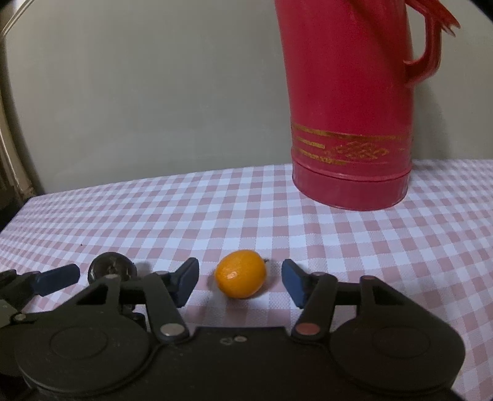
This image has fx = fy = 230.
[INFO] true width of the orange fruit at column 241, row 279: 3.5 cm
